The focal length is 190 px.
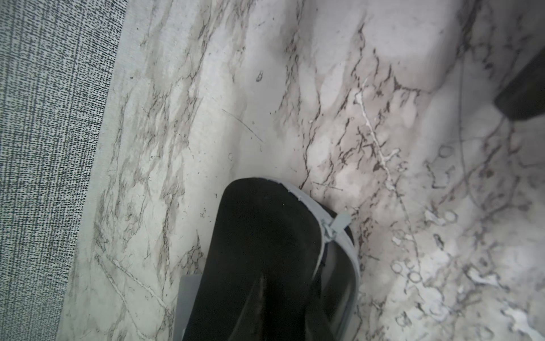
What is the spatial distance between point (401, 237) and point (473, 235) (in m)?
0.025

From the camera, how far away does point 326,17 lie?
10.6 centimetres

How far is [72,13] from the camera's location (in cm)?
27.1

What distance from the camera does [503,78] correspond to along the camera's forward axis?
72 mm

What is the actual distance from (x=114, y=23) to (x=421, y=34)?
0.370 m

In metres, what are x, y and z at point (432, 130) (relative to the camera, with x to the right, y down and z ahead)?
(0.066, -0.018, 0.082)

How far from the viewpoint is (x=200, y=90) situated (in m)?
0.159

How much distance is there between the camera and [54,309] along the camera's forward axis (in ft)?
1.203

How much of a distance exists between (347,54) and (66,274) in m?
0.567

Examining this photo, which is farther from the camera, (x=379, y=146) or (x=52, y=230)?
(x=52, y=230)

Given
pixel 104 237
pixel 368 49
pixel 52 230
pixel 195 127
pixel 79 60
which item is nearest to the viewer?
pixel 368 49

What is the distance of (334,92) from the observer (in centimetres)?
10.3

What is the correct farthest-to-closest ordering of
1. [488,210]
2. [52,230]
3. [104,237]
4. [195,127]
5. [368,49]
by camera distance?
1. [52,230]
2. [104,237]
3. [195,127]
4. [368,49]
5. [488,210]

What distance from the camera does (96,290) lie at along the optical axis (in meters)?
0.270

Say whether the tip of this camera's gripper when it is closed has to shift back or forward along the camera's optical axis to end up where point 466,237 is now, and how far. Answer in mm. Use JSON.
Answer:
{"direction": "back", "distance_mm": 19}

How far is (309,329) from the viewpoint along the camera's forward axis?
0.062m

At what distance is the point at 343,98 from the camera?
0.329 feet

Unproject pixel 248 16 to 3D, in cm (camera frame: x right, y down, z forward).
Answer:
(-2.1, -10.4, 13.4)

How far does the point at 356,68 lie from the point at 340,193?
2.39 inches

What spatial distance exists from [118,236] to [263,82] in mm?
255

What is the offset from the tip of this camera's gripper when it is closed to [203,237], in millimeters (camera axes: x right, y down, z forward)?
(-61, -2, 61)

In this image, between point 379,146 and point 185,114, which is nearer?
point 379,146

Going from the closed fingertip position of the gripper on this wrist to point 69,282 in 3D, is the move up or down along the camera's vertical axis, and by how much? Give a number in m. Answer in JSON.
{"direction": "down", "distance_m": 0.128}

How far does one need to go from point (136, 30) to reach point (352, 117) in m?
0.270

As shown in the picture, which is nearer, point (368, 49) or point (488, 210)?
point (488, 210)

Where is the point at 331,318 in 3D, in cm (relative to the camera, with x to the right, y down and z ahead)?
(2.3, 5.9, 8.3)

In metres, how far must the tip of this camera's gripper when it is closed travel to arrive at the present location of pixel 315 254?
0.030
